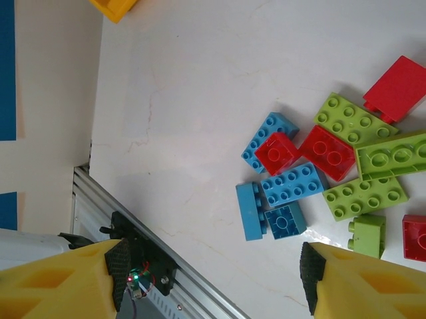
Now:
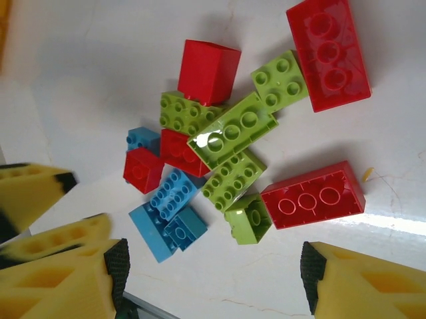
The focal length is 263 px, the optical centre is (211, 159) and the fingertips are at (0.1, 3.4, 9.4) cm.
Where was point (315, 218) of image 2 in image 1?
out of view
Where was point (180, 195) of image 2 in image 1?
[302, 189]
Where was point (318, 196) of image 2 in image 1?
out of view
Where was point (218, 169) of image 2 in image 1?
[356, 181]
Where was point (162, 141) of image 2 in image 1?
[308, 135]
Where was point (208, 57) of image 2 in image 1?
[421, 81]
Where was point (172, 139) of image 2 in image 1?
[321, 138]
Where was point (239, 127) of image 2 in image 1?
[413, 154]
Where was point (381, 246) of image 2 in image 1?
out of view
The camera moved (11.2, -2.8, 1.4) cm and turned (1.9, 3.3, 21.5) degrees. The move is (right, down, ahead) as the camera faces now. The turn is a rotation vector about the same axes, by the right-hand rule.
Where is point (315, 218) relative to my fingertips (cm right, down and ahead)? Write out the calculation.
In image 1: out of view, so can't triangulate
Estimated depth ≈ 18.5 cm
Right of the camera = (x − centre x) × depth / focal length = (315 − 211) × 18.5 / 263 = 7.3 cm
Down from the camera = (y − centre y) × depth / focal length = (218 − 159) × 18.5 / 263 = 4.2 cm
Offset = (right, down, depth) − fingertips = (7.3, 4.2, 18.5) − (0.1, 3.4, 9.4) = (7.2, 0.8, 9.1) cm
Would the fingertips close on that exact spot? no
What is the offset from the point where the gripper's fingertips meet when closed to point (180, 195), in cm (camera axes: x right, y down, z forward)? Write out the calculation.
In image 1: (302, 189)
Lens distortion: small
Without the rotation = (302, 189) rotated by (-1.9, -3.3, -21.5) degrees = (292, 165)
Disparity in x = 292 − 180 = 112 px
Pixels from centre = 292 − 211 = 81 px
Depth = (focal length × move right − pixels from centre × move ahead) / disparity = (263 × 11.2 − 81 × 1.4) / 112 = (2945.6 − 113.4) / 112 = 2832.2 / 112 = 25.3 cm
Right of the camera = (x − centre x) × depth / focal length = (180 − 211) × 25.3 / 263 = -3.0 cm
Down from the camera = (y − centre y) × depth / focal length = (195 − 159) × 25.3 / 263 = 3.5 cm
Offset = (right, down, depth) − fingertips = (-3.0, 3.5, 25.3) − (0.1, 3.4, 9.4) = (-3.1, 0.1, 15.9) cm
Would the fingertips close on that exact spot? no
